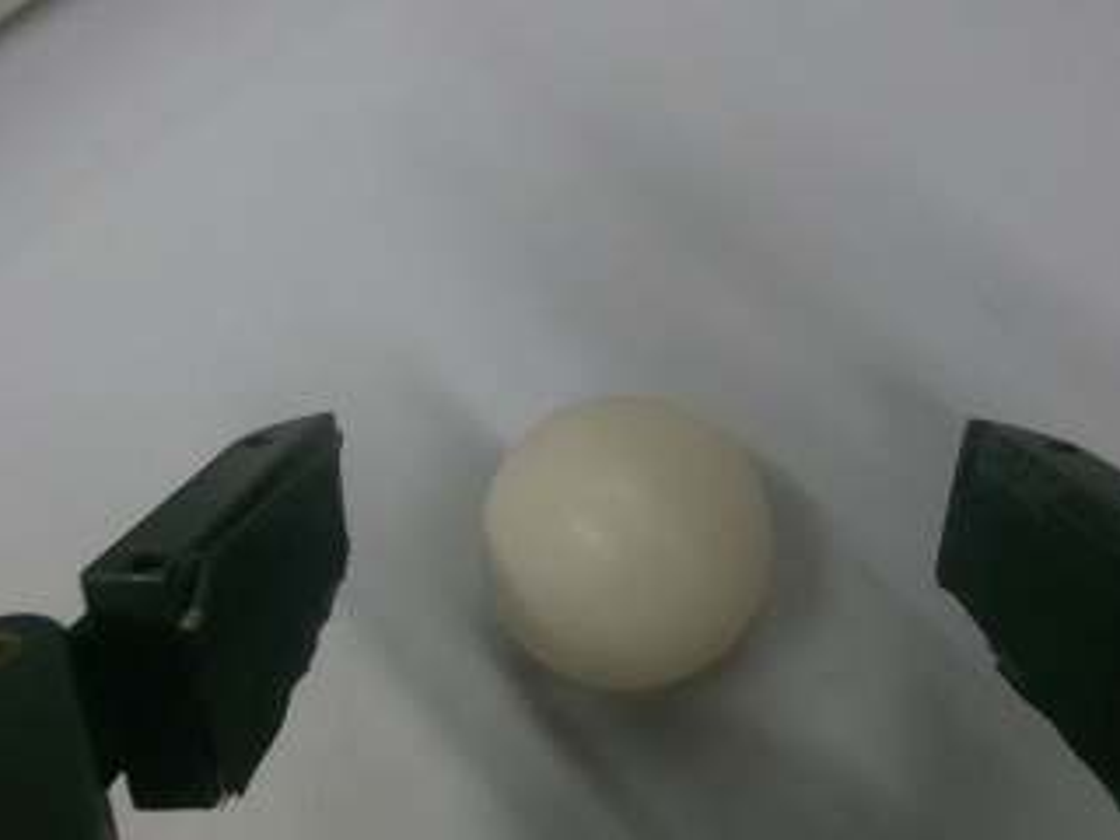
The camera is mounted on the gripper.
For my lab report, what is the width of the cream ping-pong ball, in m? 0.036 m
Let me know the depth of the cream ping-pong ball. Answer in m. 0.089 m
